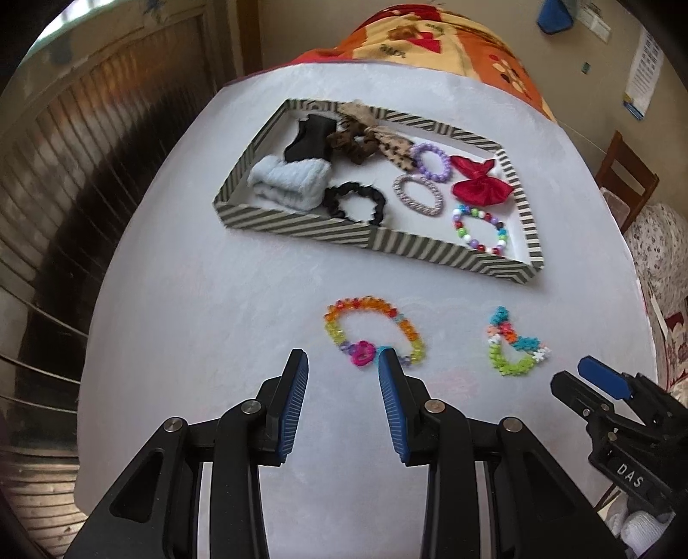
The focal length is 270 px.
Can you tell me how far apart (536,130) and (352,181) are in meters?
0.449

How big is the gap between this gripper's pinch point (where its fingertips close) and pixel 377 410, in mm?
85

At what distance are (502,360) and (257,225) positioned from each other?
0.260 m

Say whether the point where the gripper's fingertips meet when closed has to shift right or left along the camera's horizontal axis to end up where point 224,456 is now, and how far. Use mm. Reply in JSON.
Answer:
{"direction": "left", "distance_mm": 31}

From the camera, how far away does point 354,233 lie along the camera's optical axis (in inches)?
8.81

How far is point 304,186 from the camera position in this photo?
0.225 metres

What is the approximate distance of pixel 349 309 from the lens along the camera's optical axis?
8.60 inches

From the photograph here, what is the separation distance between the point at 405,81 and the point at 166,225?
44.0 centimetres

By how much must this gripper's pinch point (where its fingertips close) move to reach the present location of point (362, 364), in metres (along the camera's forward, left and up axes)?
(0.066, -0.014, -0.023)

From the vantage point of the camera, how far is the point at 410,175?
29.0 centimetres

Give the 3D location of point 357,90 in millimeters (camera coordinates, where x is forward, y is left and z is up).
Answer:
(349, -21, 327)

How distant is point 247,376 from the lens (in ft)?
0.621

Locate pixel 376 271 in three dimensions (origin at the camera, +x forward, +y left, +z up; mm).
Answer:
(237, -29, 16)

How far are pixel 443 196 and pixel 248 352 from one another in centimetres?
26.7

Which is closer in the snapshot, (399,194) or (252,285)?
(252,285)

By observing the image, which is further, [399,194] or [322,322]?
[399,194]

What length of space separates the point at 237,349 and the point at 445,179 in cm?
30.1

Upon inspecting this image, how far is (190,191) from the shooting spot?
266 millimetres

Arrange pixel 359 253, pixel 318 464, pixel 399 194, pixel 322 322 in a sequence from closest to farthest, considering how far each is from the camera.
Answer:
pixel 318 464, pixel 322 322, pixel 359 253, pixel 399 194

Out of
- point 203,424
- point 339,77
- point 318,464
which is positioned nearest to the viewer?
point 203,424

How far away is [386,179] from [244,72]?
2.131ft

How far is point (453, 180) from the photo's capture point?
30.2 cm

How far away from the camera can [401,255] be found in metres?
0.241

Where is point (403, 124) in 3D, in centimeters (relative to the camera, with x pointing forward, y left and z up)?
(32.5, -8.6, 23.8)

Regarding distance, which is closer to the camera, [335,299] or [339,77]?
[335,299]

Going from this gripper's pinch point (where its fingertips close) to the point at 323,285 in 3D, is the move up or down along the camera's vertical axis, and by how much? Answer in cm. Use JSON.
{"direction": "up", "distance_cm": 3.7}

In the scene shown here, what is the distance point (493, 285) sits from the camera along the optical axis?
241mm
